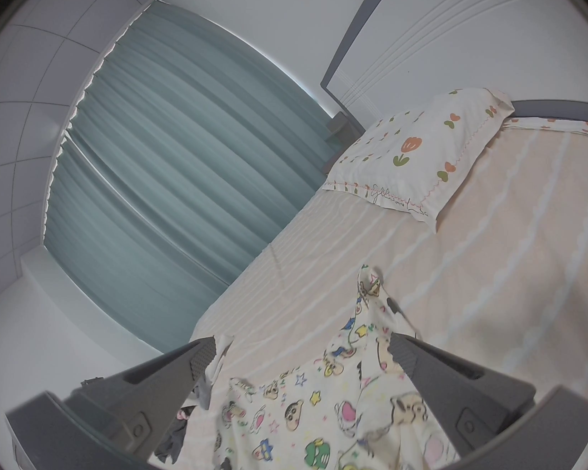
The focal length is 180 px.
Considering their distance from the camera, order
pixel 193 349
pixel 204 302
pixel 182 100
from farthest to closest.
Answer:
1. pixel 204 302
2. pixel 182 100
3. pixel 193 349

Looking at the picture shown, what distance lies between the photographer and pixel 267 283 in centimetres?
74.1

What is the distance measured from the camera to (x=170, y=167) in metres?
1.284

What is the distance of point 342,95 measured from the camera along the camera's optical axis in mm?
856

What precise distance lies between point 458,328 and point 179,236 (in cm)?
177.9

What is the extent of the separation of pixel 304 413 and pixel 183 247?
164.2cm

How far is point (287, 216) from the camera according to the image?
59.15 inches

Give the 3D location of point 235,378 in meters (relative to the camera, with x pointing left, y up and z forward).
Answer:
(0.157, -0.371, 0.390)

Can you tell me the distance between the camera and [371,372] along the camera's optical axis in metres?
0.171

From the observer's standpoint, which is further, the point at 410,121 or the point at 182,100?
the point at 182,100

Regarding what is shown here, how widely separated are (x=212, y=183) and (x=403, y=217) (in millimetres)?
1384

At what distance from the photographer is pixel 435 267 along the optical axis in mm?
226

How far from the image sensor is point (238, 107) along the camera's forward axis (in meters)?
1.213

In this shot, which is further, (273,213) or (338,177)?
(273,213)

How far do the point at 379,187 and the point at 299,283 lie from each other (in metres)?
0.339

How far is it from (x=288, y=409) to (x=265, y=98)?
1663mm

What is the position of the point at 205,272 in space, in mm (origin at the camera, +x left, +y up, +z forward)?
(812, -337, 1586)

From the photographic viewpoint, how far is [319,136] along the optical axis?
1365 mm

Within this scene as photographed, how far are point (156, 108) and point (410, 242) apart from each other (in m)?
1.863

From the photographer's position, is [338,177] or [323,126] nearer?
[338,177]

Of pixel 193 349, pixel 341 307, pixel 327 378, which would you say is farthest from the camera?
pixel 341 307

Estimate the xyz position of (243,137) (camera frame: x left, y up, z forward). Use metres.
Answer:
(0.383, 0.740, 1.290)

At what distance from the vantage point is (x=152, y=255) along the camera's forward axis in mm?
1496
